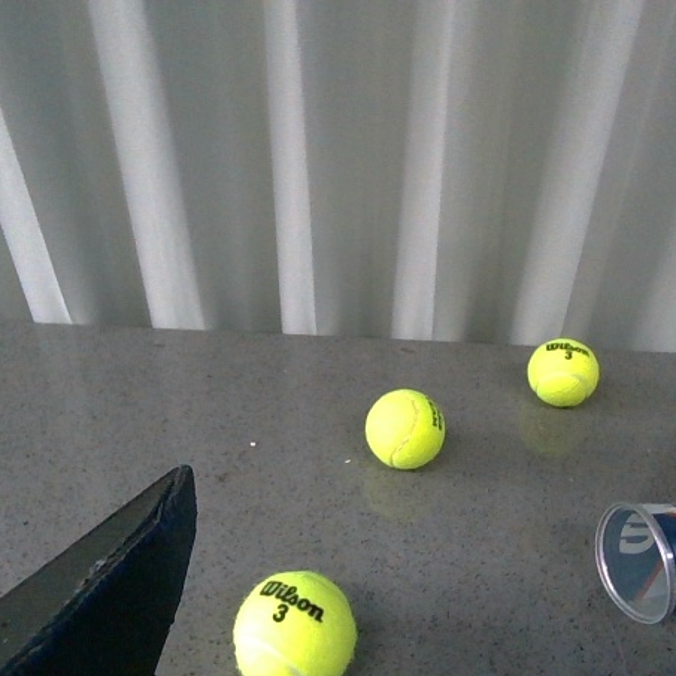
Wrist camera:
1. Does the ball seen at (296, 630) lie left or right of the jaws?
Left
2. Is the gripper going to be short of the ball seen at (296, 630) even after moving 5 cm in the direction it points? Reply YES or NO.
YES
